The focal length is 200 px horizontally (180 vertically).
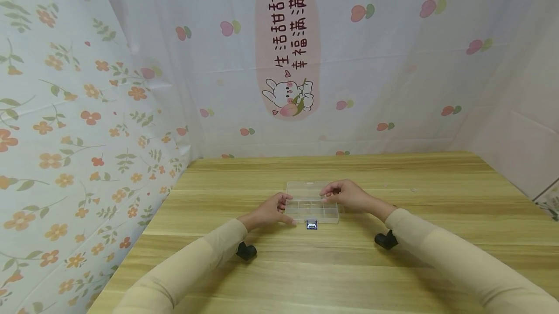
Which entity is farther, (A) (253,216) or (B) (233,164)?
(B) (233,164)

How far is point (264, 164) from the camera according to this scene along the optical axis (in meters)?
0.737

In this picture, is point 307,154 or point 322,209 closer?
point 322,209

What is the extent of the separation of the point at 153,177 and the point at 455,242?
0.705m

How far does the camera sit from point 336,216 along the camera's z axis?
20.75 inches

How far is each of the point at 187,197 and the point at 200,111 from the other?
30.5 cm

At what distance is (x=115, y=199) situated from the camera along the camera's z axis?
51.1 centimetres

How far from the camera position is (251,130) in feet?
2.274

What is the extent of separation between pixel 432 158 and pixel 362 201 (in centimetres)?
41.8

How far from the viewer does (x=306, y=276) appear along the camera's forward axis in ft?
1.408

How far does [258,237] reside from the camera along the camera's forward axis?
509 mm

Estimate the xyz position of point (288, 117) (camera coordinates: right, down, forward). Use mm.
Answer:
(38, -139, 646)

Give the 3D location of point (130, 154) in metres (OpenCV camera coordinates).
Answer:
(-0.380, -0.009, 0.534)

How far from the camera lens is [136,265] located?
18.88 inches

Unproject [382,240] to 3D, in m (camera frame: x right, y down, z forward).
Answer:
(0.221, 0.194, 0.430)

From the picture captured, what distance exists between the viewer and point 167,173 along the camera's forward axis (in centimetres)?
66.9

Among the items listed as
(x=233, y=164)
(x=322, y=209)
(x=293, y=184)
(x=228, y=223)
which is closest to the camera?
(x=228, y=223)

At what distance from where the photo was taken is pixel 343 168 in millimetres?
685

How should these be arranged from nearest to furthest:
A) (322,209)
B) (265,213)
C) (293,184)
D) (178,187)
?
(265,213) → (322,209) → (293,184) → (178,187)

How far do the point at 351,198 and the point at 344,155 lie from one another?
0.315 m

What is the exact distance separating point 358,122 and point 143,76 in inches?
24.35

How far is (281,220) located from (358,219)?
0.194 metres

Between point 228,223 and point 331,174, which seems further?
point 331,174
